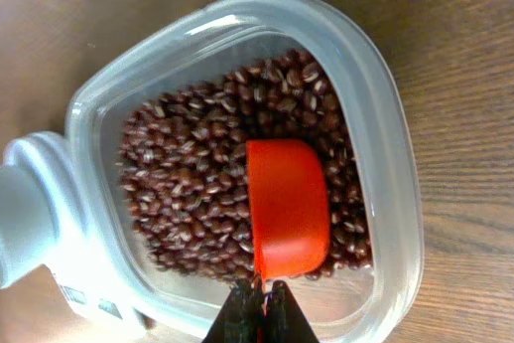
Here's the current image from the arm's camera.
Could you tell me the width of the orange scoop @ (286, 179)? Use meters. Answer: Around 0.028 meters across.
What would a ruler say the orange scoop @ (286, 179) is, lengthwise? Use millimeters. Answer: It comes to about 49 millimeters.
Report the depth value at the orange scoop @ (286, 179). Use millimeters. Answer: Estimated at 114 millimeters.
